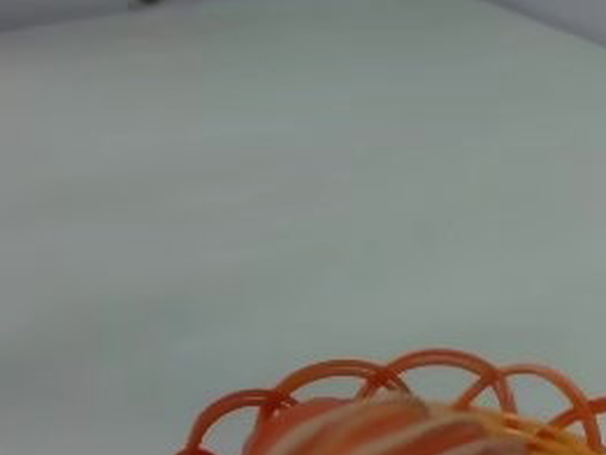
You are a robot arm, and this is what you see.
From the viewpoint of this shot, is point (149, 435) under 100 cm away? Yes
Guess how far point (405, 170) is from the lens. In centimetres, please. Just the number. 63.9
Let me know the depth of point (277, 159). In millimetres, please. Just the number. 665
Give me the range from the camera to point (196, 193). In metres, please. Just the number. 0.626
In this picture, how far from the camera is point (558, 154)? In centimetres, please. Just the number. 64.6
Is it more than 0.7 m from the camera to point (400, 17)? Yes
